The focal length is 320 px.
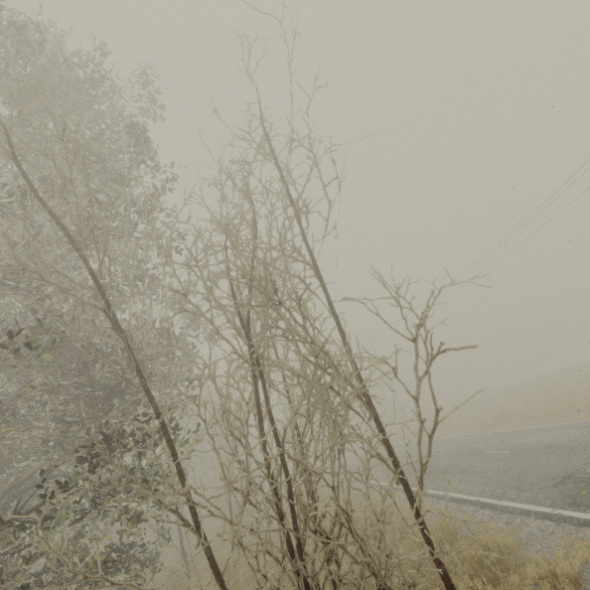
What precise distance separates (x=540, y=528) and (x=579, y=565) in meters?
1.82

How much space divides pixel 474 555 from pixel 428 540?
3.54 metres

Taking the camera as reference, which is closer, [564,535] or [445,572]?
[445,572]

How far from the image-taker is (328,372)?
5.22 meters

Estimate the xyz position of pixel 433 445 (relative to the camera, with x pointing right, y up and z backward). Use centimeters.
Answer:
(913, -984, -2097)

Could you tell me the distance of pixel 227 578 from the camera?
11.7 metres

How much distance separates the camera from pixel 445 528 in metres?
7.98

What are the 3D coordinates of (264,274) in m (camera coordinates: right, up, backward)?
(-0.58, 0.41, -6.21)

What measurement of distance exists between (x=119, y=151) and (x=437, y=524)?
1342 cm

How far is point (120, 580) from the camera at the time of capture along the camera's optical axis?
30.7 feet

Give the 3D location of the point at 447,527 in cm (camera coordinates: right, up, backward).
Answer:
(378, -575, -795)

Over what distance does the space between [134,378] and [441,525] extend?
9.44m

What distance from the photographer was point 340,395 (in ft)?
16.5

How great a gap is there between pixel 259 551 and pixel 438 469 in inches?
532

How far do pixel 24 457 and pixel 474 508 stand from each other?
14141mm

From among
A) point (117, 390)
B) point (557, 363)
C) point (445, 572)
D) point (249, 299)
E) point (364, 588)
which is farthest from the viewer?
point (557, 363)

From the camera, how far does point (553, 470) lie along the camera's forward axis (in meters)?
9.59

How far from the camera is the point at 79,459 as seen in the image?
21.5ft

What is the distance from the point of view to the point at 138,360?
1009cm

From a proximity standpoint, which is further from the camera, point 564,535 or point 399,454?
point 399,454

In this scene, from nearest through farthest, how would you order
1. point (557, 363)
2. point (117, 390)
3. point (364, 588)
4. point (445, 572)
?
point (364, 588) < point (445, 572) < point (117, 390) < point (557, 363)

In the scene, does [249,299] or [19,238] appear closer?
[249,299]

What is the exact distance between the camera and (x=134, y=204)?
796cm
